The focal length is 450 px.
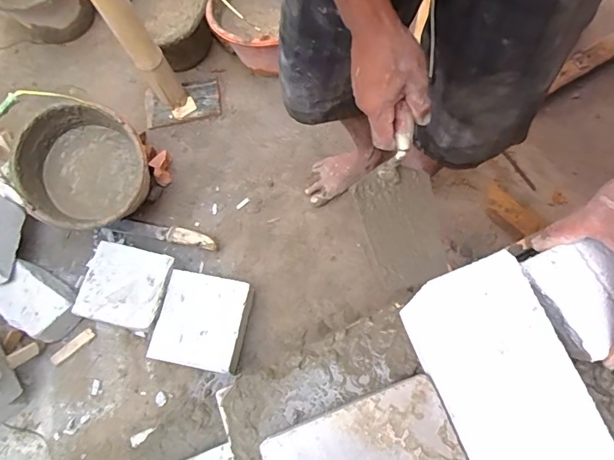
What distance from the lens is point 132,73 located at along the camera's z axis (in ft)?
4.498

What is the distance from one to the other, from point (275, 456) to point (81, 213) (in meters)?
0.775

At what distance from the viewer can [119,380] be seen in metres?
1.110

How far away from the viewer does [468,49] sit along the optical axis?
585 mm

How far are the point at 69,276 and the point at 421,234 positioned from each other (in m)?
0.993

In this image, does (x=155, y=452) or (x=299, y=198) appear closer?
(x=155, y=452)

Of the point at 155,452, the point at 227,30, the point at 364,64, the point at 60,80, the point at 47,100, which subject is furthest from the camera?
the point at 60,80

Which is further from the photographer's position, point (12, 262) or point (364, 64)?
point (12, 262)

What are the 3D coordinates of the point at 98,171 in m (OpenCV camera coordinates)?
(-0.490, -0.138, 1.084)

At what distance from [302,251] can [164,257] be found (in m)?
0.328

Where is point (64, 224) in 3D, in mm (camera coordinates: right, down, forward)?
(-535, -12, 1020)

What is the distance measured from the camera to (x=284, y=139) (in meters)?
1.235

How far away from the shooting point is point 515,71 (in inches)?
22.86

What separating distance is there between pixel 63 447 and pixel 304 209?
2.603ft

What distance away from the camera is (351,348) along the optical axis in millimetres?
594

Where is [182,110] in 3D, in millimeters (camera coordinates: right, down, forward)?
(-351, -339, 1299)

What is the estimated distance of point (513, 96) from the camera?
2.014 feet

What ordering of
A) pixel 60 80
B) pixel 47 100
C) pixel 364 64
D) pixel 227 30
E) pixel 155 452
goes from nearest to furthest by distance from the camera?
pixel 364 64 → pixel 155 452 → pixel 47 100 → pixel 227 30 → pixel 60 80

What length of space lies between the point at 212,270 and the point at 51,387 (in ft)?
1.518

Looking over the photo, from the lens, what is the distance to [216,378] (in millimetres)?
1062

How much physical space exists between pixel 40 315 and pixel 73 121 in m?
0.459

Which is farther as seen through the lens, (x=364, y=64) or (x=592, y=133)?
(x=592, y=133)

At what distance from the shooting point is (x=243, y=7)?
117.4 cm
